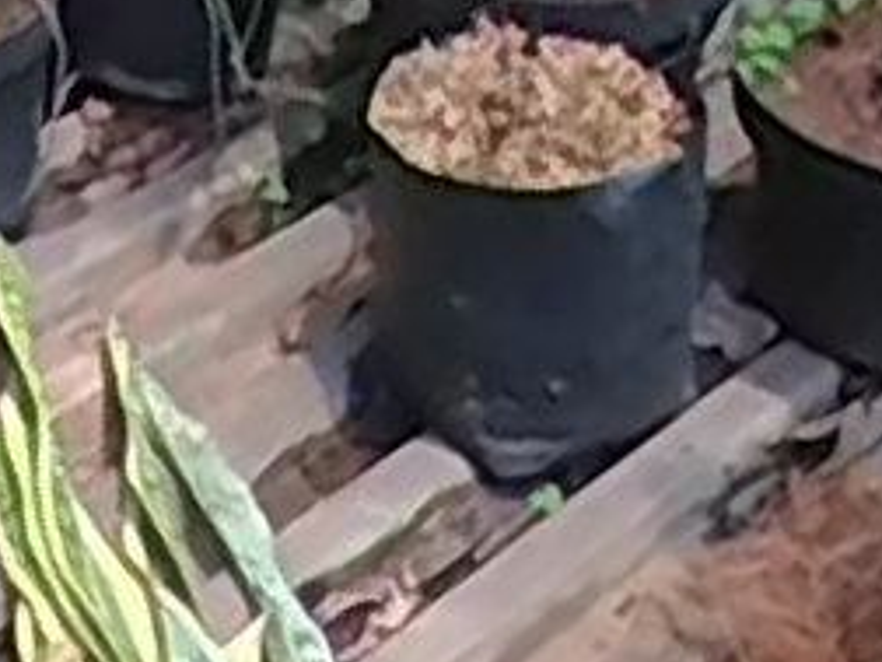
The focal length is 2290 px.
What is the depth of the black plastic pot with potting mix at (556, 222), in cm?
112.2
